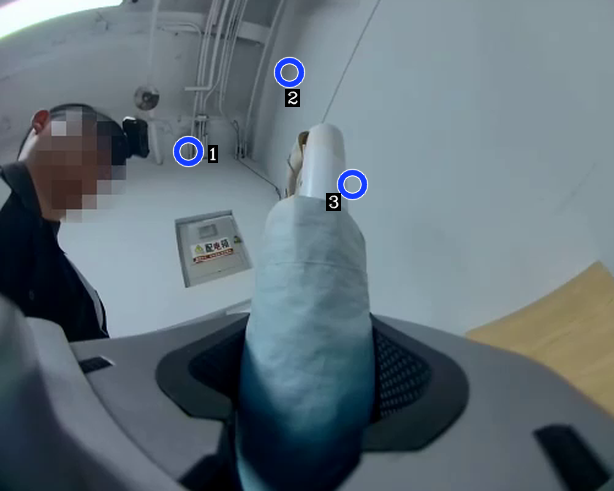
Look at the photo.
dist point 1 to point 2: 1.28 m
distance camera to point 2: 1.16 m
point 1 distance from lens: 1.61 m
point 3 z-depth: 1.03 m
